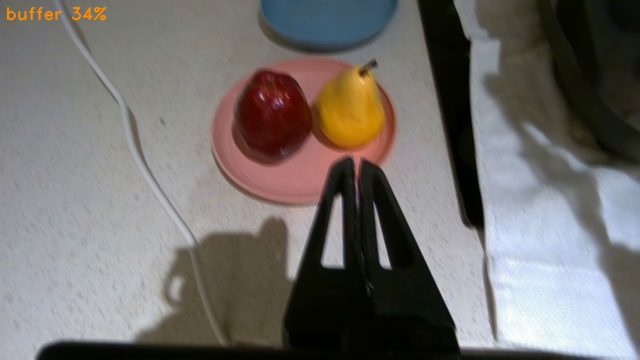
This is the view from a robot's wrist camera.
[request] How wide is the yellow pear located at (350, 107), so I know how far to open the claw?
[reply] 6.8 centimetres
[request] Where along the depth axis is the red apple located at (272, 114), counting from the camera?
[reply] 28.2 centimetres
